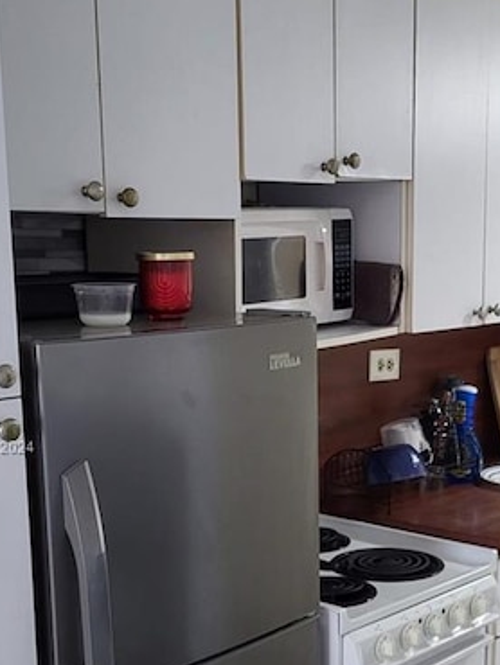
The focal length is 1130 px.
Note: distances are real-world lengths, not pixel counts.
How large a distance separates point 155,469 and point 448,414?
156cm

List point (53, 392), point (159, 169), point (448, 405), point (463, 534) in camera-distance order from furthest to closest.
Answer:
point (448, 405)
point (463, 534)
point (159, 169)
point (53, 392)

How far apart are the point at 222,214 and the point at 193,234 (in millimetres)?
131

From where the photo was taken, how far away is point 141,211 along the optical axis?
2.08 m

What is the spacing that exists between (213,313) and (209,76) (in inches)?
17.9

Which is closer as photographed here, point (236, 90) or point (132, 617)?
point (132, 617)

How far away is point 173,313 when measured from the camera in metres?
2.07

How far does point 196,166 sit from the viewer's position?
2172 millimetres

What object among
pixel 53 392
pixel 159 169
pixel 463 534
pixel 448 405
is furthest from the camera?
pixel 448 405

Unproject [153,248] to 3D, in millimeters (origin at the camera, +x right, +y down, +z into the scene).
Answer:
(-195, -169, 2406)

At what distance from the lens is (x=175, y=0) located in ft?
6.96

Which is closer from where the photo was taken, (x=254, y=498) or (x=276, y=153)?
(x=254, y=498)

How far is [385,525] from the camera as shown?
269 cm

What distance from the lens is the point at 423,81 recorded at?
106 inches

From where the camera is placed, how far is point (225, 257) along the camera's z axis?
7.47ft

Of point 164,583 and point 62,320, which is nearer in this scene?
point 164,583

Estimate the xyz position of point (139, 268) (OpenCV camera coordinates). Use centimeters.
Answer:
(-20, -12, 218)

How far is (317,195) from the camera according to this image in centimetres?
287

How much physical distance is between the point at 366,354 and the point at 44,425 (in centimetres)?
157

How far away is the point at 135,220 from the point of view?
7.83 ft

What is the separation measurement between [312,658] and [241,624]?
0.70 ft

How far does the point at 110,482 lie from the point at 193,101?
0.79 metres

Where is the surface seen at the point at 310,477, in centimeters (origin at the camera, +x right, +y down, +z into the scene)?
(11, 26, 204)
